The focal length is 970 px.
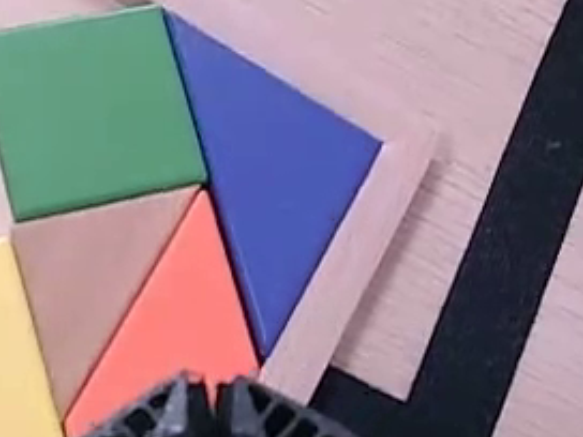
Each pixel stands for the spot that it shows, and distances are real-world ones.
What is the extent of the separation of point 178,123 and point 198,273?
0.095 feet

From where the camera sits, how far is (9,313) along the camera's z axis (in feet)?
0.538

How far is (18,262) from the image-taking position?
6.57 inches

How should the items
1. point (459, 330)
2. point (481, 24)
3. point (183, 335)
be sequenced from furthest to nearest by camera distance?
point (481, 24) → point (459, 330) → point (183, 335)

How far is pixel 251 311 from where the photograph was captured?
17.6 centimetres

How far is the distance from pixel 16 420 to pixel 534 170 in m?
0.115

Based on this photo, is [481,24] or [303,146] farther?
[481,24]

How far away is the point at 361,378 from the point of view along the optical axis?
183mm

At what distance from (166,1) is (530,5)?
80 millimetres

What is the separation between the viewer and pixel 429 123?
0.655 ft

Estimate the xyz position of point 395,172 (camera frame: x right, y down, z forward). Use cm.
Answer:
(2.1, -0.9, 19.3)

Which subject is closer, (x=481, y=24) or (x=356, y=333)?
(x=356, y=333)

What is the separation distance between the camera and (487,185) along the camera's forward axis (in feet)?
0.659

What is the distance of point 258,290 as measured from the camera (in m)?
0.176

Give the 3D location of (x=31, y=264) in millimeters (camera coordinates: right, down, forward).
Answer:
(-45, 8, 167)

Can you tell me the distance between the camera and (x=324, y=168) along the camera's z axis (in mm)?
187

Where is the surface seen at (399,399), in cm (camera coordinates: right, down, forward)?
(2.1, 3.5, 18.3)

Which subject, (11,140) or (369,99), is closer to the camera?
(11,140)

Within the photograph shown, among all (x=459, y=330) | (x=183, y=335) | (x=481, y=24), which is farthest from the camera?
(x=481, y=24)

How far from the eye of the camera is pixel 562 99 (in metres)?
0.211

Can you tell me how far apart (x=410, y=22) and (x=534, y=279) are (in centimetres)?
6.0
